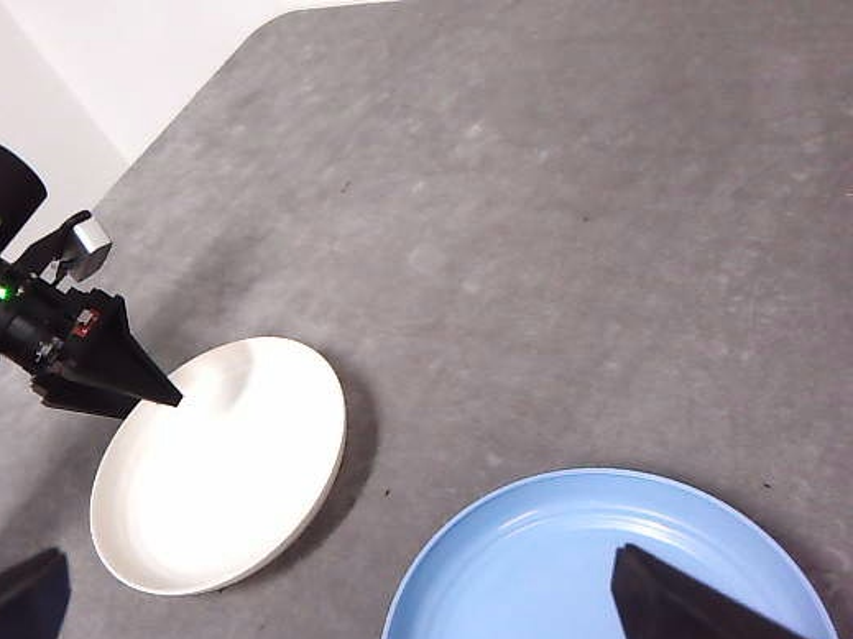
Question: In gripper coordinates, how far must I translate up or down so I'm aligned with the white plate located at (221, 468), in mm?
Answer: Move the gripper 165 millimeters down.

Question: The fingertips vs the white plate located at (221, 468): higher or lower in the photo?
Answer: In the photo, the fingertips appear lower than the white plate located at (221, 468).

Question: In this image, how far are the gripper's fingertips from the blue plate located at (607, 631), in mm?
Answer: 275 millimeters from the fingertips.

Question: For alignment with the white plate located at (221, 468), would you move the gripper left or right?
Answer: The white plate located at (221, 468)? left.

